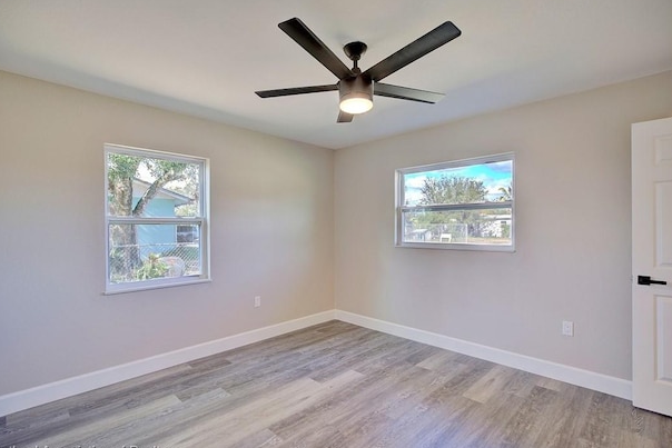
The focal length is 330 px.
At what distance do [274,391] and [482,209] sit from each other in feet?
8.56

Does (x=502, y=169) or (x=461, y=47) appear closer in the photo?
(x=461, y=47)

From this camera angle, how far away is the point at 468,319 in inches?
134

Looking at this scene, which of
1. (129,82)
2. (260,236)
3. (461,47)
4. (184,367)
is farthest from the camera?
(260,236)

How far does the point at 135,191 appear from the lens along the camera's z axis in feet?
9.85

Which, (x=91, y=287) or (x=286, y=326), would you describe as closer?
(x=91, y=287)

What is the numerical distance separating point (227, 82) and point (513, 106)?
2.56m

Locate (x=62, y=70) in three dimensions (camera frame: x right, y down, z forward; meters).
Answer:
(-1.96, -1.10, 2.33)

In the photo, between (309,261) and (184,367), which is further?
(309,261)

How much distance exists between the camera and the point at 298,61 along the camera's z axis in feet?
7.32

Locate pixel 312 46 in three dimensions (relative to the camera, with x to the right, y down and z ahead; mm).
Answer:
(-115, -848, 1568)

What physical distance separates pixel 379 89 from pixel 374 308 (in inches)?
117

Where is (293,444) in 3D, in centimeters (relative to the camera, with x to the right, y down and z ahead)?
(-27, 136, 201)

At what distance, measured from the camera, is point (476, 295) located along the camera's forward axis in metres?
3.35

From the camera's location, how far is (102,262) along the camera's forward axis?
2.74m

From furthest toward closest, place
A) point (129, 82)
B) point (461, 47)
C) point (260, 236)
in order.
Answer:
point (260, 236) → point (129, 82) → point (461, 47)

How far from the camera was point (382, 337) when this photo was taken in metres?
3.94

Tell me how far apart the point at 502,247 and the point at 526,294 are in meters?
0.47

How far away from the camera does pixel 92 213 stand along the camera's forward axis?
8.88ft

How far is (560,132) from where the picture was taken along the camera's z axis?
2.86m

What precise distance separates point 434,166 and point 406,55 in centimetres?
221

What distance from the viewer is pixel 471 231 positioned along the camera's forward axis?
3.44 m

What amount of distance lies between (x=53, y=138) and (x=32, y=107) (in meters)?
0.24
